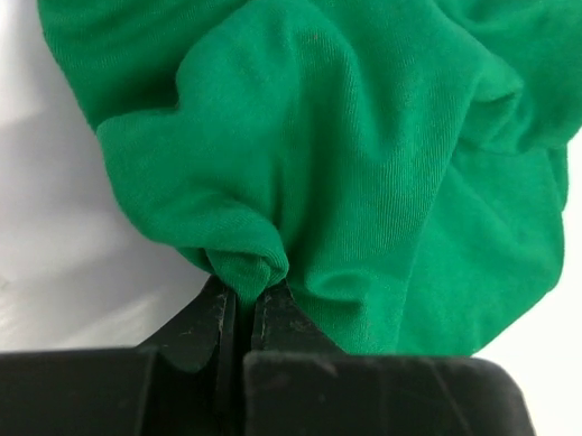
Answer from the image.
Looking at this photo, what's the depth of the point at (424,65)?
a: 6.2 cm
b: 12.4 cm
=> b
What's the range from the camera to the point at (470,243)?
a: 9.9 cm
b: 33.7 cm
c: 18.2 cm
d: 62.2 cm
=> c
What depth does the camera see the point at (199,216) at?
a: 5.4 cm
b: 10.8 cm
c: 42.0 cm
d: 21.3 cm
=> b
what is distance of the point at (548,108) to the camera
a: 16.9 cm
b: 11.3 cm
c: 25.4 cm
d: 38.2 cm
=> a
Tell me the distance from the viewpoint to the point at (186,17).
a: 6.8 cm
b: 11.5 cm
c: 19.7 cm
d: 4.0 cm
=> b
